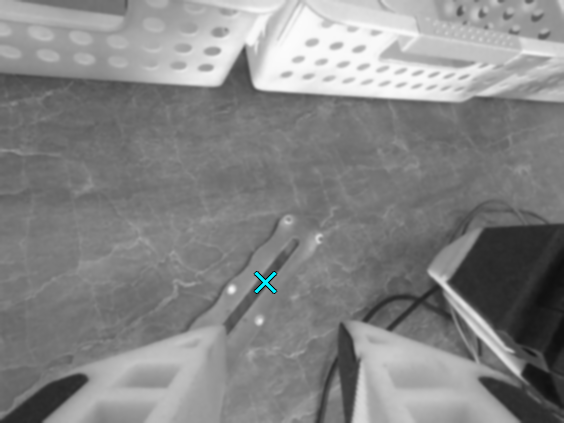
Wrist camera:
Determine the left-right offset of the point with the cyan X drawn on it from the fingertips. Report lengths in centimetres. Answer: 0.9 left
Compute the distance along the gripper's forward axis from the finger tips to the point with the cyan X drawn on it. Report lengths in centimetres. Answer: 8.8
